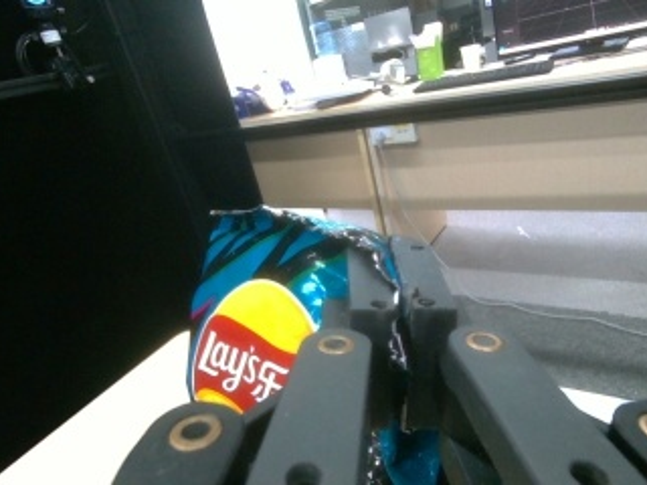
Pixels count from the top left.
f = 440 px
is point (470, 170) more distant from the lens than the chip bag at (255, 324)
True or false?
True.
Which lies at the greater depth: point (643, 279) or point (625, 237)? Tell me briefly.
Looks like point (625, 237).
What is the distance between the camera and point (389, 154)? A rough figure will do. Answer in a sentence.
It's about 1.6 m away.
